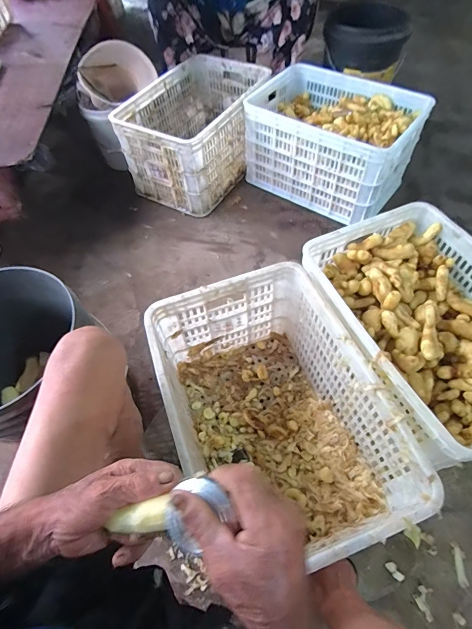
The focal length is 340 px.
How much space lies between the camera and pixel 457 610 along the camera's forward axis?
0.630 m

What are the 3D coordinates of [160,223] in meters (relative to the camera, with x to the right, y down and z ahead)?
(-0.288, -0.342, 1.314)

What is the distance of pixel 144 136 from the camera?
3.861ft

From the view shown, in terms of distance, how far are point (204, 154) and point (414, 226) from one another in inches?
27.09

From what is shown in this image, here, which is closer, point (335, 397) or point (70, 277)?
point (335, 397)

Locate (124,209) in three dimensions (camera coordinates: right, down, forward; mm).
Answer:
(-439, -412, 1366)

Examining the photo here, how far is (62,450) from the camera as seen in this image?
40.2cm

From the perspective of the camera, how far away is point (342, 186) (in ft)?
3.818

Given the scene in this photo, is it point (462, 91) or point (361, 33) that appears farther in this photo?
point (462, 91)

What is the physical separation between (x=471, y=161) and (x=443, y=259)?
93.1 centimetres

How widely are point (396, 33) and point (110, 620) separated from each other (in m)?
1.773

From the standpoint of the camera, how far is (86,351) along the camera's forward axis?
0.439 m

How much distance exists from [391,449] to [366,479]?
5.62 inches

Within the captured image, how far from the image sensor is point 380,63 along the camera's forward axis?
132.8 centimetres

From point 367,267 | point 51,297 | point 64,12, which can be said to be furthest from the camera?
point 64,12

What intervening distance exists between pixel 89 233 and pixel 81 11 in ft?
4.025

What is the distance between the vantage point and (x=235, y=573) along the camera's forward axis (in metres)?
0.230

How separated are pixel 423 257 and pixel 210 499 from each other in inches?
32.41

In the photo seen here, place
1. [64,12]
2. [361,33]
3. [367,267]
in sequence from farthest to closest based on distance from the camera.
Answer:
[64,12], [361,33], [367,267]

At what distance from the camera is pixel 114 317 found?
1.049 m

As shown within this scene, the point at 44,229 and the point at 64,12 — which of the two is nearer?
the point at 44,229

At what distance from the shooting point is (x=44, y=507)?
296 mm

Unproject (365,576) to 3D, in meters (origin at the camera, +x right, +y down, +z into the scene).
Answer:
(0.237, 0.480, 0.599)
